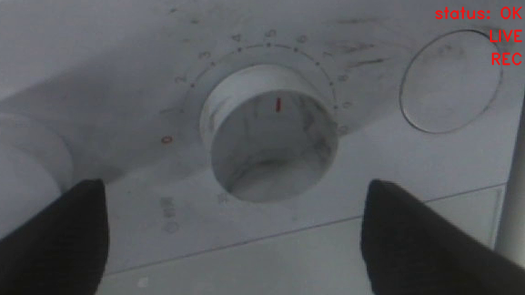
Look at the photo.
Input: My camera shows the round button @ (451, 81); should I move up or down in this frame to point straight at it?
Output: up
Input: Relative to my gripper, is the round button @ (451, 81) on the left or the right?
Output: right
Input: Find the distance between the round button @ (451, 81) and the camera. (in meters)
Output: ~0.146 m
